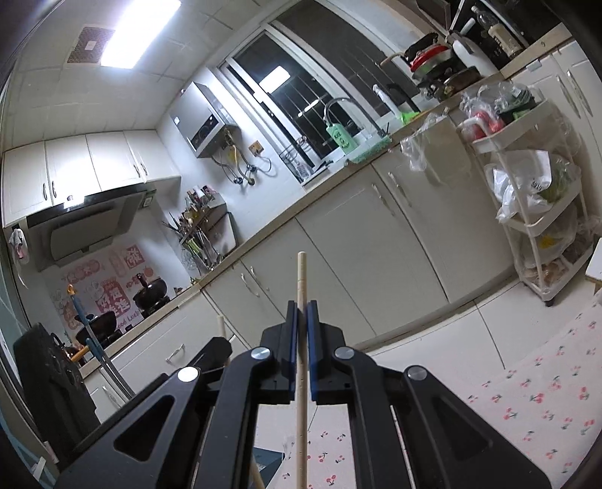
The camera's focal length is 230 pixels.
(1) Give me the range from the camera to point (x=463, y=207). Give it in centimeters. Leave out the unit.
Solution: 67.8
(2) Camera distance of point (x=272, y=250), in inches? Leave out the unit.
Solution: 40.6
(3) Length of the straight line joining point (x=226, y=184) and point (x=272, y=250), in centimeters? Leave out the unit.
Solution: 87.9
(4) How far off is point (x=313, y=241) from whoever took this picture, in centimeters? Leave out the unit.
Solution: 95.2
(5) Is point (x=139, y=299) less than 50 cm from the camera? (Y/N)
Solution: N
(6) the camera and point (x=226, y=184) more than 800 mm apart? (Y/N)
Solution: Y
